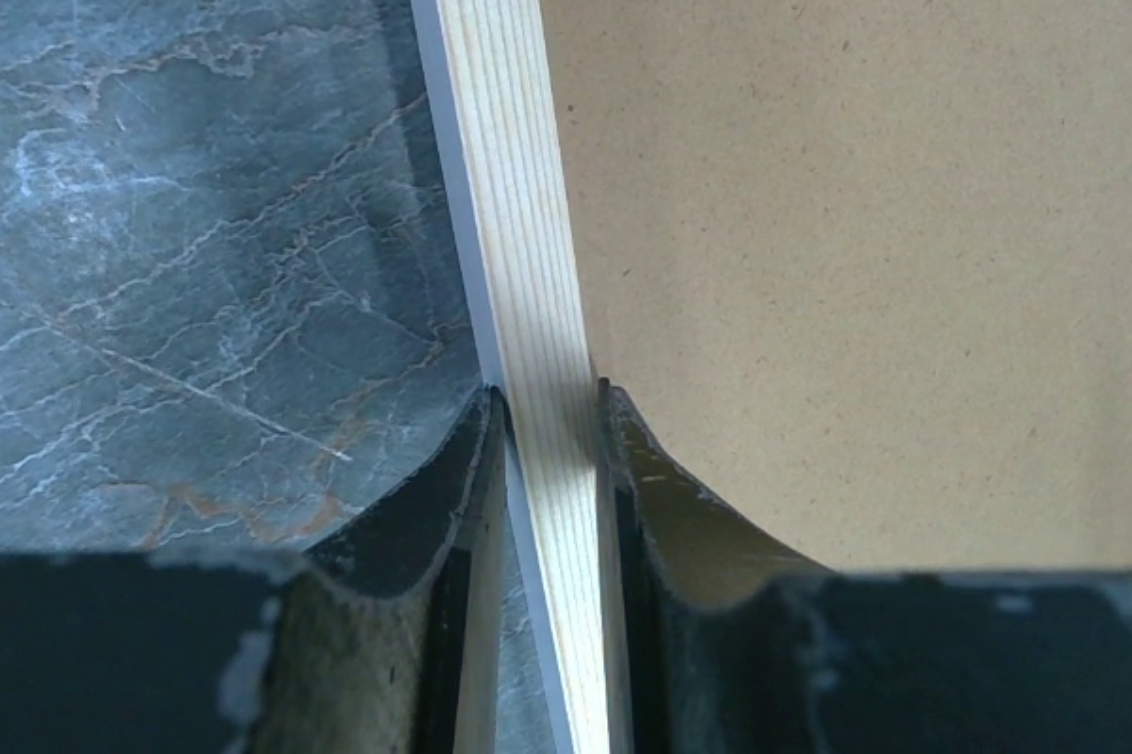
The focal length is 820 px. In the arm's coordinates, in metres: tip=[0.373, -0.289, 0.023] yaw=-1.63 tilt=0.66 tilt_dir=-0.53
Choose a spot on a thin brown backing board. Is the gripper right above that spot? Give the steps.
Thin brown backing board: pixel (970, 306)
Going straight down, the gripper lands at: (534, 382)
Gap right in the image ≈ 0.103 m
Gap up in the image ≈ 0.006 m
Image right, in the arm's axes = (cos(yaw), sin(yaw)) = (cos(-1.63), sin(-1.63)) = (-0.059, -0.998)
Image up, in the arm's axes = (-sin(yaw), cos(yaw)) = (0.998, -0.059)
Move = gap right · image right + gap up · image up = 0.103 · (-0.059, -0.998) + 0.006 · (0.998, -0.059) = (0.000, -0.103) m
Goal = tip + move = (0.373, -0.289) + (0.000, -0.103) = (0.373, -0.392) m
Length of the move = √(0.000² + (-0.103)²) = 0.103 m
Lined up (within 0.02 m)? 0.103 ≥ 0.02, so no
